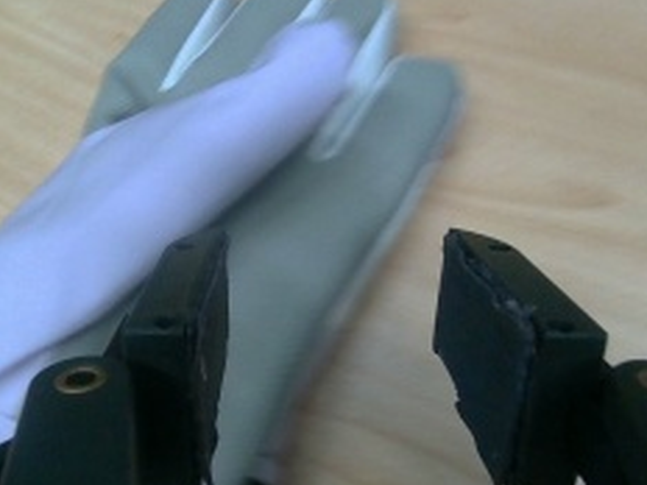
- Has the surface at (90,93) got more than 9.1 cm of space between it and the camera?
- Yes.
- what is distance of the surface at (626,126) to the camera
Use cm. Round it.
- 21 cm.
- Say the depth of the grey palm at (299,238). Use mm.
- 162 mm.
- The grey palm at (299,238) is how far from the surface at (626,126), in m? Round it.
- 0.12 m.
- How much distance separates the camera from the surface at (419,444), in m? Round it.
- 0.16 m.
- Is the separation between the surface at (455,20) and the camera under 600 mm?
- Yes.
